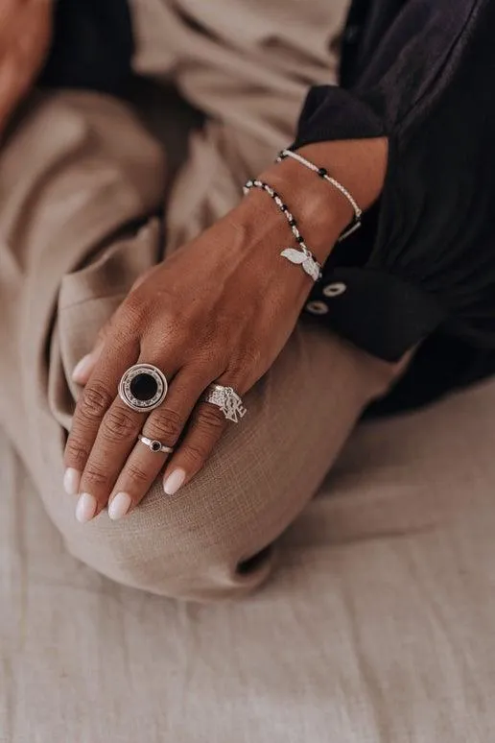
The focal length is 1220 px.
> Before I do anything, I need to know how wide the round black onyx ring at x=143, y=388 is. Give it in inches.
0.9 in.
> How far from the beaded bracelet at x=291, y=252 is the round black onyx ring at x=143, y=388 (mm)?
103 mm.
